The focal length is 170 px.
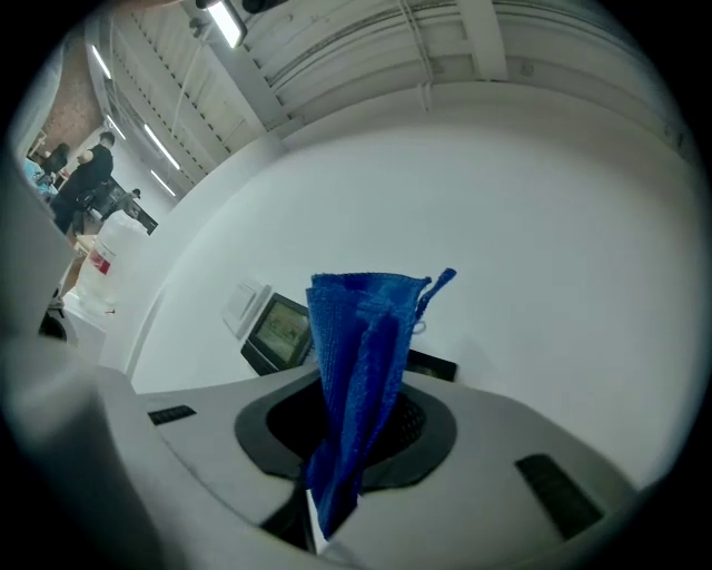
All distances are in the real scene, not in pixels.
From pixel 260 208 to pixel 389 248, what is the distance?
488mm

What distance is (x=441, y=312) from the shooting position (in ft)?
0.411

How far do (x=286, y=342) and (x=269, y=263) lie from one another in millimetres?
165

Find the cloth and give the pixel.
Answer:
(358, 380)

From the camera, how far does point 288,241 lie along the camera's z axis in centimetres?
28.3

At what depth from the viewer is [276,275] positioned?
9.44 inches

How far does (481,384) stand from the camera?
86 mm

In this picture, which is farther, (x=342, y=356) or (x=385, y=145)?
(x=385, y=145)

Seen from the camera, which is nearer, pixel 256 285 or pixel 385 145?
pixel 256 285

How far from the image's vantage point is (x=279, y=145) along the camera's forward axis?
3.713 ft

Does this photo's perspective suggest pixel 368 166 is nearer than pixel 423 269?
No

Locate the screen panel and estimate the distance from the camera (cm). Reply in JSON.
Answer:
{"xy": [279, 333], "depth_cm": 16.3}

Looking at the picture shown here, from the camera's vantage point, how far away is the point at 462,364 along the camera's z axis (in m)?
0.098

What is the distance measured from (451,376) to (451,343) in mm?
25

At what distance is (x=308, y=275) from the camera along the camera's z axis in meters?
0.211

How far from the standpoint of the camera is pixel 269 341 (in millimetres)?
163

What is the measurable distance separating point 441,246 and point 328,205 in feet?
0.747

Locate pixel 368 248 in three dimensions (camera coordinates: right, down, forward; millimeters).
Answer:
(14, -40, 196)

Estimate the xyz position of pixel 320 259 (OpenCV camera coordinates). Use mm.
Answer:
(-47, -30, 219)
